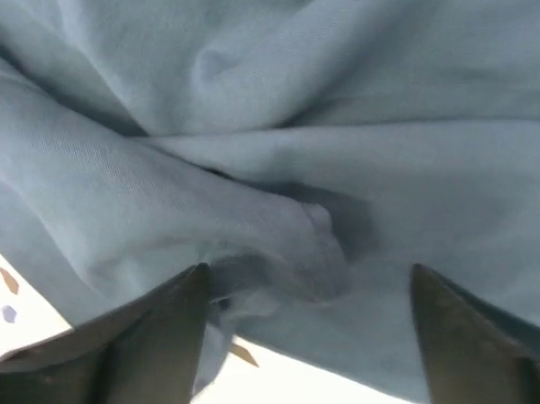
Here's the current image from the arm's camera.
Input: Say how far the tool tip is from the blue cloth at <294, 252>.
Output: Roughly 1.0 centimeters
